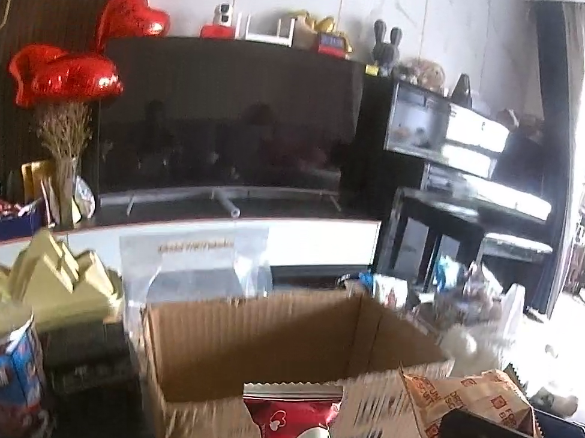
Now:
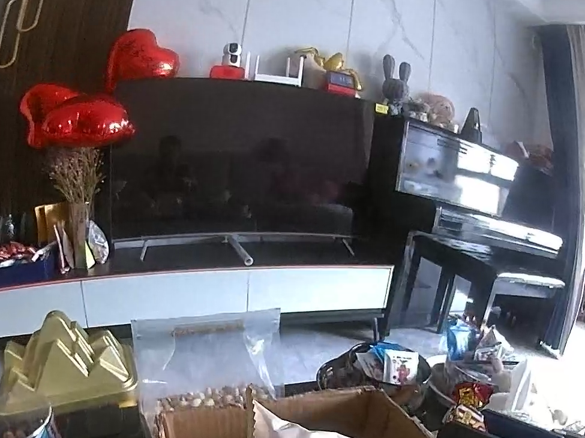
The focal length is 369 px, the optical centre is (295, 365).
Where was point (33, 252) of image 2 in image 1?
[19, 208]
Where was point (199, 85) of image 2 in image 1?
[189, 45]
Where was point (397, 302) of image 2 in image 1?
[383, 263]
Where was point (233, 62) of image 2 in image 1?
[223, 21]
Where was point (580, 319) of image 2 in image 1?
[567, 289]
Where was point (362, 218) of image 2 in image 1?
[349, 179]
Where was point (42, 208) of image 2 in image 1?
[29, 166]
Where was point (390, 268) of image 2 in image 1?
[378, 224]
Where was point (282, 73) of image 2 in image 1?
[273, 33]
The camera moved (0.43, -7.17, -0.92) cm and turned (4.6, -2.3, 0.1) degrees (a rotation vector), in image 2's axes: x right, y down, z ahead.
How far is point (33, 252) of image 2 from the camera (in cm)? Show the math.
Same point in image 1: (19, 208)
Lens distortion: too large to triangulate
Depth ≈ 109.2 cm
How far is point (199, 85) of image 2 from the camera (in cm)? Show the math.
Same point in image 1: (189, 45)
Lens distortion: too large to triangulate
Depth ≈ 113.0 cm
